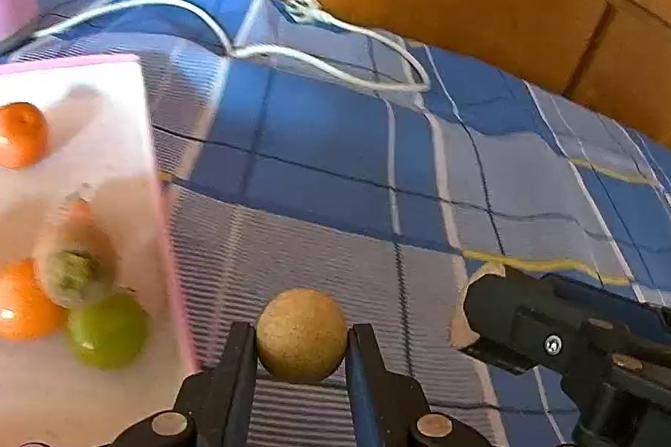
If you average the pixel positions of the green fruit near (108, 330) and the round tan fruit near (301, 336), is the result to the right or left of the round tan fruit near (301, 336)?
Left.
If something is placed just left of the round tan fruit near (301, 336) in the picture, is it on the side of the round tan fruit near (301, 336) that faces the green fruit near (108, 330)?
Yes.
